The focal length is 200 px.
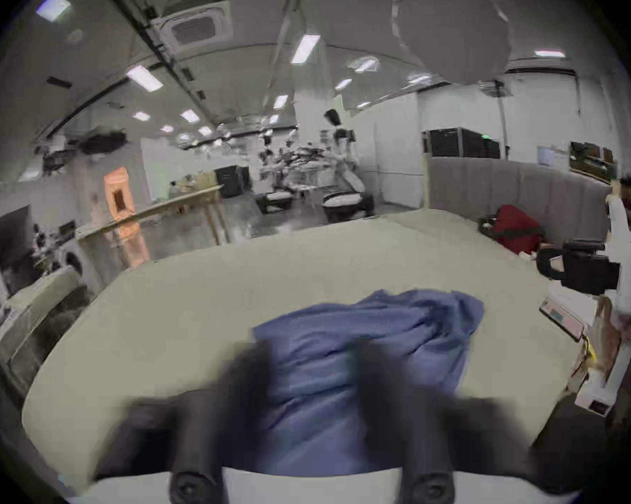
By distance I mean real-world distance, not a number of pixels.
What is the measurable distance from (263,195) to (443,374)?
373.4 cm

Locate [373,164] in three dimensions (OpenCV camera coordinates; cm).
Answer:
(106.6, -159.8, 335.3)

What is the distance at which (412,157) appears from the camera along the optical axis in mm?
2461

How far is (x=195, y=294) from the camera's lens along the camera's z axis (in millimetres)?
579

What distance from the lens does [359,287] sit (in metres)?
0.525

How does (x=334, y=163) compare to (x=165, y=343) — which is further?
(x=334, y=163)

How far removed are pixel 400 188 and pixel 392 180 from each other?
8.12 inches

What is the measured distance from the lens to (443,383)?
0.227m

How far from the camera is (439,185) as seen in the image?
1.053 metres

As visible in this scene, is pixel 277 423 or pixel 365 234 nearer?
pixel 277 423

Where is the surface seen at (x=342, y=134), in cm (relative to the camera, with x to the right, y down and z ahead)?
(32.6, -141.9, 214.6)

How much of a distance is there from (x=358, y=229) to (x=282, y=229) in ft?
6.514

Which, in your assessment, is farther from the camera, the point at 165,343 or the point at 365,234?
the point at 365,234

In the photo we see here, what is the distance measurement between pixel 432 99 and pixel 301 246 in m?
8.155

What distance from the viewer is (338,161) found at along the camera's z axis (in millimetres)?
2256

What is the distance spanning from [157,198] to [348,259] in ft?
23.486

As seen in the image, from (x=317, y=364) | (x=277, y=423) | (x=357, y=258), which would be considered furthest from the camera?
(x=357, y=258)

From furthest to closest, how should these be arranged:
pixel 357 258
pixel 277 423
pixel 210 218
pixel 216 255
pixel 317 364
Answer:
1. pixel 210 218
2. pixel 216 255
3. pixel 357 258
4. pixel 317 364
5. pixel 277 423

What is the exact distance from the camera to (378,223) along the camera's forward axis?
1020mm

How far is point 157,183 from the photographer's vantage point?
202.33 inches

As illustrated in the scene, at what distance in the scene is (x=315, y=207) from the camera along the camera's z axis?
3710 millimetres

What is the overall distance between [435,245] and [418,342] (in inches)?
20.10

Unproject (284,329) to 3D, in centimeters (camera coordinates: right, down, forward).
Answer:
(-6.3, 15.9, 38.7)
